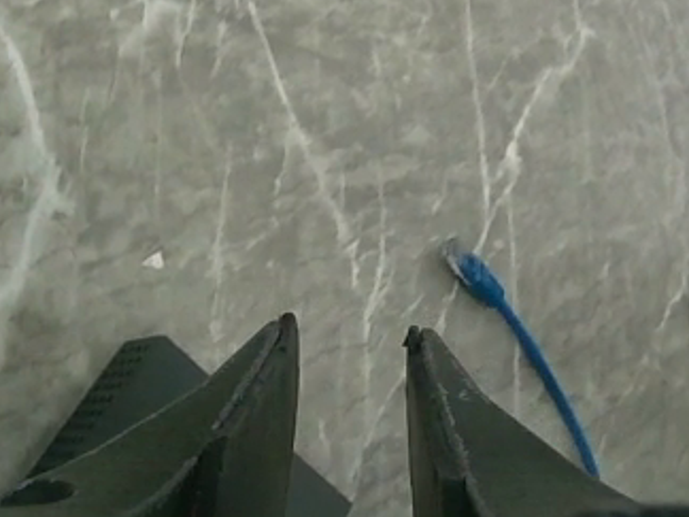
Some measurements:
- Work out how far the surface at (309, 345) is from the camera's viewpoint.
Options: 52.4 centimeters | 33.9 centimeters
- 33.9 centimeters
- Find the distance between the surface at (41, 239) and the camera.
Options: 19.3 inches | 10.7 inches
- 10.7 inches
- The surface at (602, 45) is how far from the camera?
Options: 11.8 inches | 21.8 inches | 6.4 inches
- 21.8 inches
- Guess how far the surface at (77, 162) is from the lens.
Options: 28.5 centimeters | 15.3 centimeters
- 28.5 centimeters
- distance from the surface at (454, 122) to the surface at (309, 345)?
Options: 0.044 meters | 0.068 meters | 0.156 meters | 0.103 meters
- 0.156 meters
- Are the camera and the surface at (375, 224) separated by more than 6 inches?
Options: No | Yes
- Yes
